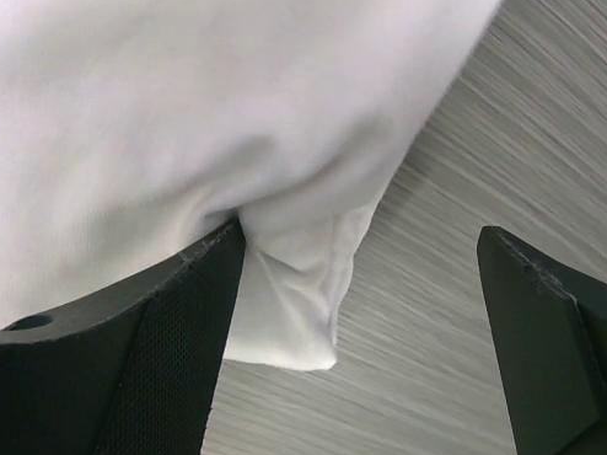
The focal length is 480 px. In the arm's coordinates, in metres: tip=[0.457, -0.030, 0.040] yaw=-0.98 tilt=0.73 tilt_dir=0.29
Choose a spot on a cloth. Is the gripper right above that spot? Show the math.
Cloth: pixel (210, 51)
Spot straight below the gripper: (349, 218)
Gap right in the image ≈ -0.043 m
Gap up in the image ≈ 0.056 m
Image right, in the arm's axes = (cos(yaw), sin(yaw)) = (cos(-0.98), sin(-0.98)) = (0.557, -0.830)
Image up, in the arm's axes = (-sin(yaw), cos(yaw)) = (0.830, 0.557)
Move = gap right × image right + gap up × image up = -0.043 × (0.557, -0.830) + 0.056 × (0.830, 0.557) = (0.023, 0.067) m
New position = tip + move = (0.457, -0.030) + (0.023, 0.067) = (0.480, 0.037) m
Distance to move = √(0.023² + 0.067²) = 0.071 m
Lined up (within 0.02 m)? 0.071 ≥ 0.02, so no
